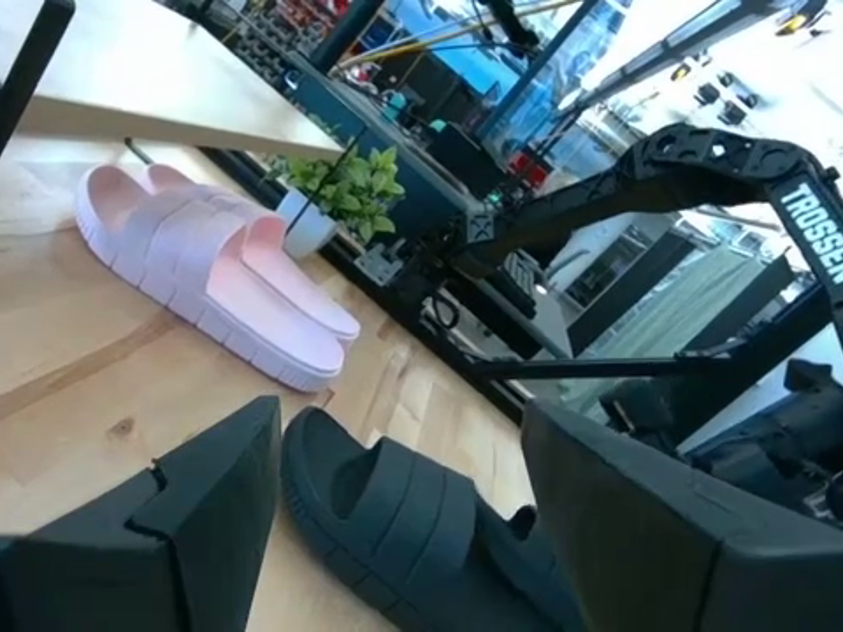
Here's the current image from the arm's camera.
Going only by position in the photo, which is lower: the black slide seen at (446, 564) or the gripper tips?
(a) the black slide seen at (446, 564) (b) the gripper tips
(a)
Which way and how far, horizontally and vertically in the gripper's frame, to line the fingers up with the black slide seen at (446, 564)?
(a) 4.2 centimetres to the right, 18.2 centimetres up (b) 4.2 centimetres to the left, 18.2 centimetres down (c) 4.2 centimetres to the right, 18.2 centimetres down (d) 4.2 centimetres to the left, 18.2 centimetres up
(c)
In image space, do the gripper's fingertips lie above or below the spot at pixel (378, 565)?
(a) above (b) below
(a)
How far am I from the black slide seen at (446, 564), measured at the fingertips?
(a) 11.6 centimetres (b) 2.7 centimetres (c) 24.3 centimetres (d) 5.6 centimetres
(c)
